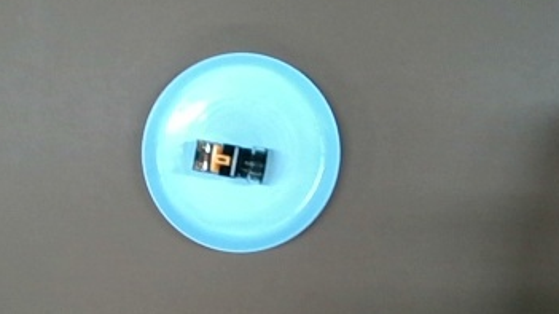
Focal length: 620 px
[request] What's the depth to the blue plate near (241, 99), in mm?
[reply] Approx. 582 millimeters.
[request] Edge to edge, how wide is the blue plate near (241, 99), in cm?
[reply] Approx. 18.6 centimeters.
